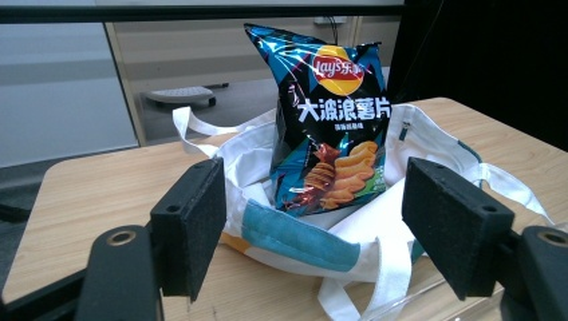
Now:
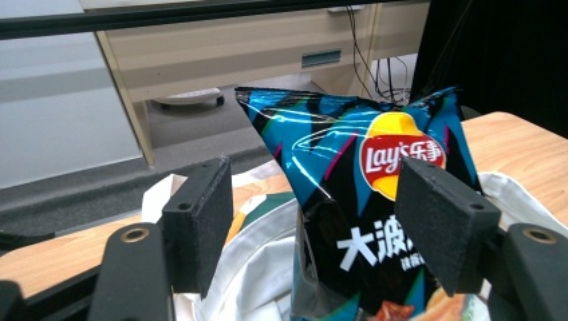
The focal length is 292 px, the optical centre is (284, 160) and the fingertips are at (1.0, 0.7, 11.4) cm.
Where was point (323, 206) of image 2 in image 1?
[290, 83]
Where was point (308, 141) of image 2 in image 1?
[283, 52]
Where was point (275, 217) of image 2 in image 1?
[262, 130]
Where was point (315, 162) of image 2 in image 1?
[286, 62]
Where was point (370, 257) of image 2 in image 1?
[315, 116]
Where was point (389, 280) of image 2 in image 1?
[326, 131]
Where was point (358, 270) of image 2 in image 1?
[308, 122]
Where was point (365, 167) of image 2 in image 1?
[315, 71]
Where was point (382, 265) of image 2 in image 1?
[322, 122]
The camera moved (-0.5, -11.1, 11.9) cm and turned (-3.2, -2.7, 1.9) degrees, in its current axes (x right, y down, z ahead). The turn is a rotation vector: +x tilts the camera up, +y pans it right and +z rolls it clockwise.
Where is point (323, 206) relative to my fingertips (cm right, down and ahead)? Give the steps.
Same point in image 1: (290, 83)
Lens distortion: small
Without the rotation = (290, 83) rotated by (3.2, 2.7, -1.9) degrees = (301, 65)
Disparity in y = 65 − 206 = -141 px
Pixels from centre = 65 − 160 = -95 px
Depth = (focal length × move down − pixels from centre × move ahead) ÷ disparity = (292 × (-11.1) − (-95) × 11.9) ÷ (-141) = (-3241.2 − (-1130.5)) ÷ (-141) = -2110.7 ÷ (-141) = 15.0 cm
Right of the camera = (x − centre x) × depth ÷ focal length = (323 − 284) × 15.0 ÷ 292 = 2.0 cm
Down from the camera = (y − centre y) × depth ÷ focal length = (206 − 160) × 15.0 ÷ 292 = 2.4 cm
Offset = (right, down, depth) − fingertips = (2.0, 2.4, 15.0) − (1.0, 0.7, 11.4) = (1.0, 1.7, 3.6) cm
Is that point where the fingertips would close? no
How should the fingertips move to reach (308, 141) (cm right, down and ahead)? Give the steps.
Same point in image 1: (283, 52)
Lens distortion: small
Without the rotation = (283, 52) rotated by (3.2, 2.7, -1.9) degrees = (293, 33)
Disparity in y = 33 − 141 = -108 px
Pixels from centre = 33 − 160 = -127 px
Depth = (focal length × move down − pixels from centre × move ahead) ÷ disparity = (292 × (-11.1) − (-127) × 11.9) ÷ (-108) = (-3241.2 − (-1511.3)) ÷ (-108) = -1729.9 ÷ (-108) = 16.0 cm
Right of the camera = (x − centre x) × depth ÷ focal length = (308 − 284) × 16.0 ÷ 292 = 1.3 cm
Down from the camera = (y − centre y) × depth ÷ focal length = (141 − 160) × 16.0 ÷ 292 = -1.0 cm
Offset = (right, down, depth) − fingertips = (1.3, -1.0, 16.0) − (1.0, 0.7, 11.4) = (0.3, -1.7, 4.6) cm
Is that point where the fingertips would close? no
